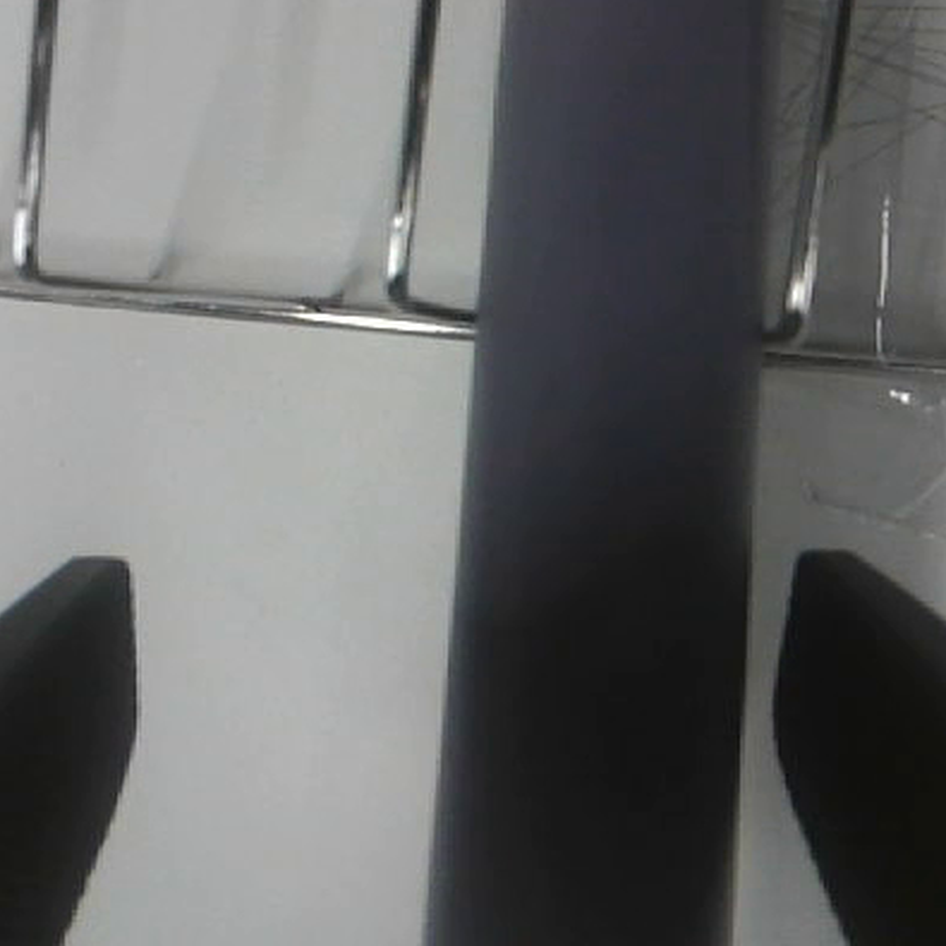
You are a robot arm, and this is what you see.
<question>Alignment to the brush at (x=623, y=276), two components please: lateral and vertical.</question>
<answer>1.5 centimetres to the right / 3.8 centimetres up.</answer>
<question>So how far away from us is the brush at (x=623, y=276) in this picture?</question>
<answer>10.9 centimetres.</answer>
